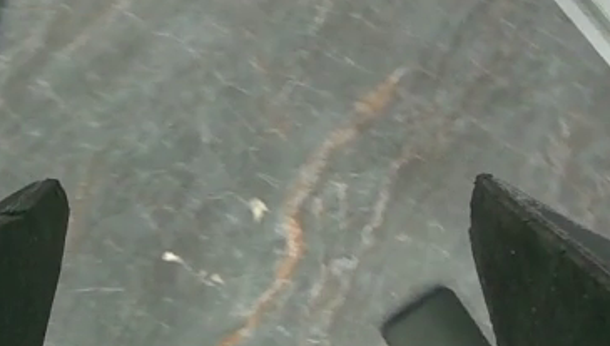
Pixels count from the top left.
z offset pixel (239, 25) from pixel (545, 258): 26 cm.
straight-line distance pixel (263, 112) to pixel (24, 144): 12 cm.
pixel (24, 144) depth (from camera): 36 cm.
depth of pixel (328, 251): 35 cm.
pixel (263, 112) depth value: 36 cm.
